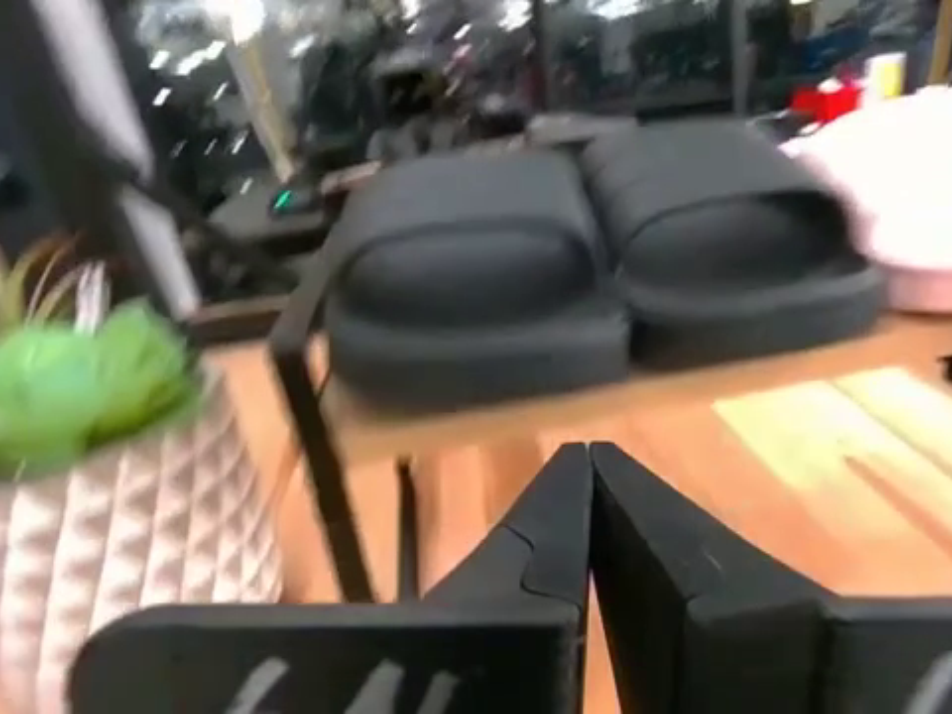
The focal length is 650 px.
1. With col = 1 - int(2 * x / width), which index would the black slide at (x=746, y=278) get, column 0 or column 1?
column 0
2. Which way, right or left, should you tell someone standing behind the camera and facing the same way to turn so the black slide is straight ahead?
right
